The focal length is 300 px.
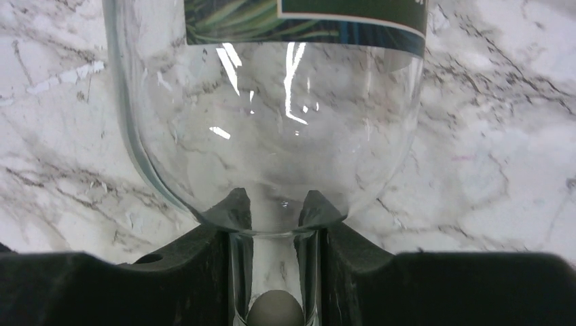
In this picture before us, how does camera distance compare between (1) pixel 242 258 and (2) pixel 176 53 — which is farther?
(2) pixel 176 53

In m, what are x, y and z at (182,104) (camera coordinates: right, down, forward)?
(-0.058, -0.033, 0.160)

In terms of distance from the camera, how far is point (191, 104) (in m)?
0.158

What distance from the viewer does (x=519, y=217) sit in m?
0.146

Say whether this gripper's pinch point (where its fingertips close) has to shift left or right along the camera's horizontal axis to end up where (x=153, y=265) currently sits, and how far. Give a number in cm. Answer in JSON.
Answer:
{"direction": "left", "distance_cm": 2.5}

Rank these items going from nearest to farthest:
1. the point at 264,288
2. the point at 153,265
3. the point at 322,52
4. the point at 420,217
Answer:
the point at 153,265, the point at 322,52, the point at 420,217, the point at 264,288

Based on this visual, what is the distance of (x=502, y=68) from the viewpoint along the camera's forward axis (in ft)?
0.428

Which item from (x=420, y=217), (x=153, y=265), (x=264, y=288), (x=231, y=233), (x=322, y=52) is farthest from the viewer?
(x=264, y=288)

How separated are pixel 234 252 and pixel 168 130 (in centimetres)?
9.0

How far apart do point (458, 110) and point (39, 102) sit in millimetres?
243

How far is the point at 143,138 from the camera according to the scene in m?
0.171

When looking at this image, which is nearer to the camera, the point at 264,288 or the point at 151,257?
the point at 151,257

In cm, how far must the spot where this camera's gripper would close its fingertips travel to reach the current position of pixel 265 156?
2.5

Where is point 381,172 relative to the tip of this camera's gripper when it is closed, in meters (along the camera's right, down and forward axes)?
(0.052, -0.015, 0.000)

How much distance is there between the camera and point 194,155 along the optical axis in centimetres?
16.2

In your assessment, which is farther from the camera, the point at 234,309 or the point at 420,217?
the point at 420,217

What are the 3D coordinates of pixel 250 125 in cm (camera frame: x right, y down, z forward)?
(-2.0, -2.0, 15.2)

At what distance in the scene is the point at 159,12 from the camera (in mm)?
148

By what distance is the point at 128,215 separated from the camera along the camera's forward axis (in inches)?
7.62

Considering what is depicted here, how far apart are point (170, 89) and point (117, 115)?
0.043 m

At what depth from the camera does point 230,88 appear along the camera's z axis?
0.150m

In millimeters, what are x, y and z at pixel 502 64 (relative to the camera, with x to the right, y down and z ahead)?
(95, -45, 130)

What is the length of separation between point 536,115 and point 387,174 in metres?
0.071

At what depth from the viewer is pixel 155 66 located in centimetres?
15.8

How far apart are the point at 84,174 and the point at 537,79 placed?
0.840 feet

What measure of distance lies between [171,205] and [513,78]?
0.192 m

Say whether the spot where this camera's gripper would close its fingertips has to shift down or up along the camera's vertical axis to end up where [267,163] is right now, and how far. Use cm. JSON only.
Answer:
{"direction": "up", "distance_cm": 2.0}
